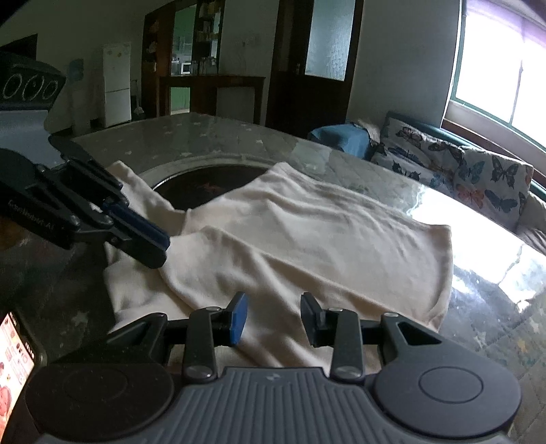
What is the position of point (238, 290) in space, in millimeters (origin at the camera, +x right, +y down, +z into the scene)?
(-26, 40, 187)

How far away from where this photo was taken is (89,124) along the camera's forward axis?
3.065 m

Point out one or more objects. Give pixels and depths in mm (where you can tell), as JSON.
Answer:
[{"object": "phone", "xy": [14, 348]}, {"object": "dark round inset", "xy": [205, 184], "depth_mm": 357}, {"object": "cream garment", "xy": [324, 232], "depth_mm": 276}, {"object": "glass-topped table", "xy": [222, 137]}]

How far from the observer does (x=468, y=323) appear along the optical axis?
7.28 inches

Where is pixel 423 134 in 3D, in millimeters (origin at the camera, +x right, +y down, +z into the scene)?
(1026, -702, 1414)

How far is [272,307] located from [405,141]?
5.645ft

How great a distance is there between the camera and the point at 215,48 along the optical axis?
2567mm

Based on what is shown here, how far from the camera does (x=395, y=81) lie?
1.521 metres

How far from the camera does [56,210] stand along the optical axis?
104 millimetres

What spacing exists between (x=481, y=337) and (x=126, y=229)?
12.55 inches

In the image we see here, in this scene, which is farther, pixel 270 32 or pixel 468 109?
pixel 270 32

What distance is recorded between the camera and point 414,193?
16.42 inches

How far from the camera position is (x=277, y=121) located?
2.509 meters

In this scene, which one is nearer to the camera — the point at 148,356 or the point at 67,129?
the point at 148,356

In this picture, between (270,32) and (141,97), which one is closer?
(270,32)

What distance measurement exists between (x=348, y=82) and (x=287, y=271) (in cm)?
212.9

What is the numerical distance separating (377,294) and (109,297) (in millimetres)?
227

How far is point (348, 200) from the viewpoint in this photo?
34.0 centimetres
